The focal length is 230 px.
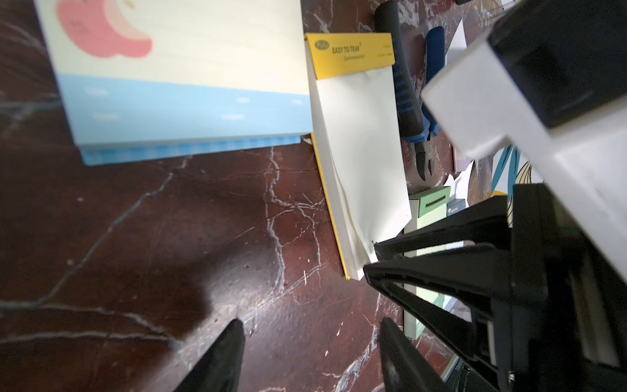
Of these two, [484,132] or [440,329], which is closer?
[484,132]

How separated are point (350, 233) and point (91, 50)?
0.469 ft

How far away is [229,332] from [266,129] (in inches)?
3.04

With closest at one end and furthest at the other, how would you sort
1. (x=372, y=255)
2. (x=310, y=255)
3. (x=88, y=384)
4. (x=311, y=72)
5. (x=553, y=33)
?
1. (x=553, y=33)
2. (x=88, y=384)
3. (x=311, y=72)
4. (x=310, y=255)
5. (x=372, y=255)

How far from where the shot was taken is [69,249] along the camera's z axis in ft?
0.232

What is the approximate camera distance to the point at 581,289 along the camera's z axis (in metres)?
0.082

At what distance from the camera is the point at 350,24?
0.164 metres

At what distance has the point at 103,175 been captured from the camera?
2.98 inches

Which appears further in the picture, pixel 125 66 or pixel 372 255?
pixel 372 255

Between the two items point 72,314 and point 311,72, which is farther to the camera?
point 311,72

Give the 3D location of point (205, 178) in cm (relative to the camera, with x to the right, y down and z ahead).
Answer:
(-4.7, -0.7, 9.9)

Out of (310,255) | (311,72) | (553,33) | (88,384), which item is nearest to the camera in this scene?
(553,33)

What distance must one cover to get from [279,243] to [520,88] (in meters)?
0.112

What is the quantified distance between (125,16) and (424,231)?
0.528 feet

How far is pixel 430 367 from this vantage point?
0.068 metres

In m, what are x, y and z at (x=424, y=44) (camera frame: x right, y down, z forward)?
(0.122, -0.156, 0.255)

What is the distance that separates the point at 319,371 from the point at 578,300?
5.55 inches

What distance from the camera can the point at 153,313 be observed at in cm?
8.7

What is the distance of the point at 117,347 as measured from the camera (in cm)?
8.0

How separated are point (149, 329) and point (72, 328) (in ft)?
0.073

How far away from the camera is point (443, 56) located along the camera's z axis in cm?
24.7

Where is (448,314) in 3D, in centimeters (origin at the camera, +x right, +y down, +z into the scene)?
(7.6, 6.2, 13.0)

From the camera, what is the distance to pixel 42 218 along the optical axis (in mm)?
67
